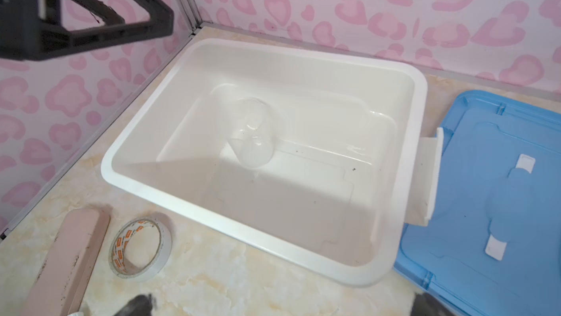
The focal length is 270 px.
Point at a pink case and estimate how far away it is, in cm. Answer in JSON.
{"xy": [54, 299], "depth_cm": 38.4}
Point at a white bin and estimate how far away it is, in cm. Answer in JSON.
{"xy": [318, 207], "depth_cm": 41.5}
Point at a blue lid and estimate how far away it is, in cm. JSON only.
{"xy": [545, 182], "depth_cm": 37.2}
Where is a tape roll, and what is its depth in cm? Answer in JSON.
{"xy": [125, 269], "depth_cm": 41.9}
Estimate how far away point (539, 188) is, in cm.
36.9
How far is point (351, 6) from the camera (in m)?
0.537
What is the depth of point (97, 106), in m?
0.648
